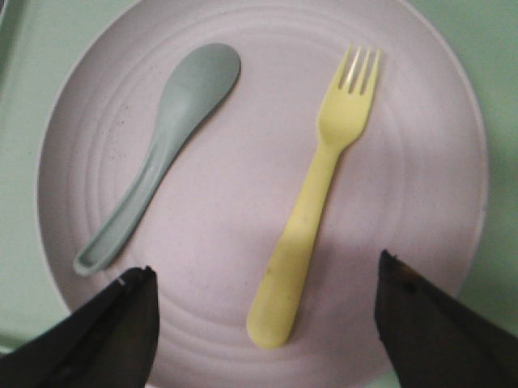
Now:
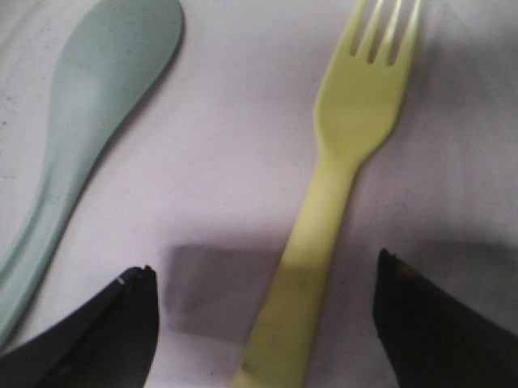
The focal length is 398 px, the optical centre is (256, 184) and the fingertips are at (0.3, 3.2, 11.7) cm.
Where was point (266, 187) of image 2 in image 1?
[285, 165]
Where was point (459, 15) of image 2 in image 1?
[401, 69]
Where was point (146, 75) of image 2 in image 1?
[217, 95]
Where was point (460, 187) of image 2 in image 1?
[401, 178]
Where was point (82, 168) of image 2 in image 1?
[174, 148]
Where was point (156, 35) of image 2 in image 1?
[225, 71]
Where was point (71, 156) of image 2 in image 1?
[169, 139]
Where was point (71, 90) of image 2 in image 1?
[173, 100]
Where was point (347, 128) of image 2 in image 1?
[335, 129]
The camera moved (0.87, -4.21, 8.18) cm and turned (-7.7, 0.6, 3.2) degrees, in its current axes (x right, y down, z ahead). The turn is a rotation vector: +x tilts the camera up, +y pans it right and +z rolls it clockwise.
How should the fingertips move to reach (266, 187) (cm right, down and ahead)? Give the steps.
Match in image 1: (285, 165)
Lens distortion: small
With the camera's turn undone = (285, 165) rotated by (7.7, -0.6, -3.2) degrees = (279, 109)
Disparity in y = 109 - 187 = -78 px
Pixels from centre = 109 - 184 = -75 px
Depth = (focal length * move down - pixels from centre * move ahead) / disparity = (398 * (-4.21) - (-75) * 8.18) / (-78) = (-1675.58 - (-613.5)) / (-78) = -1062.08 / (-78) = 13.6 cm
Right of the camera = (x - centre x) * depth / focal length = (266 - 256) * 13.6 / 398 = 0.3 cm
Down from the camera = (y - centre y) * depth / focal length = (187 - 184) * 13.6 / 398 = 0.1 cm
Offset = (right, down, depth) - fingertips = (0.3, 0.1, 13.6) - (0.3, 3.2, 11.7) = (0.0, -3.1, 1.9) cm
Is that point where the fingertips would close? no
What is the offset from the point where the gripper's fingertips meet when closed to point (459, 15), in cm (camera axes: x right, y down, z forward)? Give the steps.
Match in image 1: (401, 69)
Lens distortion: small
With the camera's turn undone = (401, 69) rotated by (7.7, -0.6, -3.2) degrees = (395, 1)
Disparity in x = 395 - 459 = -64 px
Pixels from centre = 395 - 256 = 139 px
Depth = (focal length * move right - pixels from centre * move ahead) / disparity = (398 * 0.87 - 139 * 8.18) / (-64) = (346.26 - 1137.02) / (-64) = -790.76 / (-64) = 12.4 cm
Right of the camera = (x - centre x) * depth / focal length = (459 - 256) * 12.4 / 398 = 6.3 cm
Down from the camera = (y - centre y) * depth / focal length = (15 - 184) * 12.4 / 398 = -5.3 cm
Offset = (right, down, depth) - fingertips = (6.3, -5.3, 12.4) - (0.3, 3.2, 11.7) = (6.0, -8.5, 0.7) cm
Is that point where the fingertips would close? no
